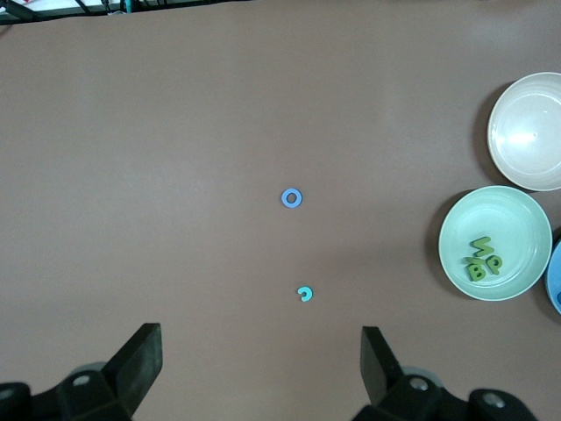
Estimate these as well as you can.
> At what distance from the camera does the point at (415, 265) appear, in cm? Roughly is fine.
60
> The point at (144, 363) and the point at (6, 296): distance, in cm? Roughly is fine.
62
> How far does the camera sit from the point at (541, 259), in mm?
583
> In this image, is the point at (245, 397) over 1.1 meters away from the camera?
No.
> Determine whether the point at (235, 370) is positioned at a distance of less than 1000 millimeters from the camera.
Yes.
